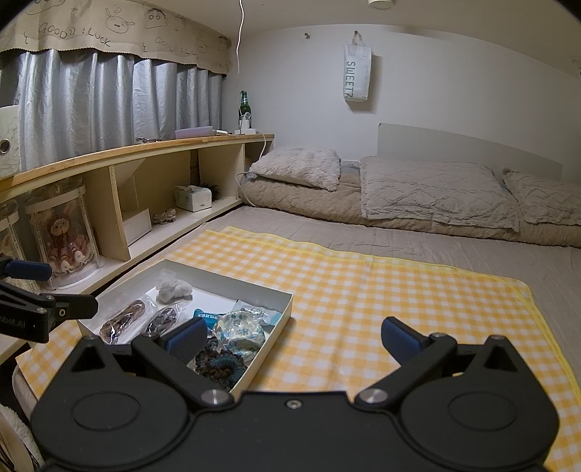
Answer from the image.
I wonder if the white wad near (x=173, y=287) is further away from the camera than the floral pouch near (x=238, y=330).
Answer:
Yes.
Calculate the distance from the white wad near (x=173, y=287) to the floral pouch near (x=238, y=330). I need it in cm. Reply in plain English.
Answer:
It comes to 19.7 centimeters.
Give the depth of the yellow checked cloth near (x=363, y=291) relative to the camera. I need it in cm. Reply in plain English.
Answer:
Depth: 60.3 centimeters.
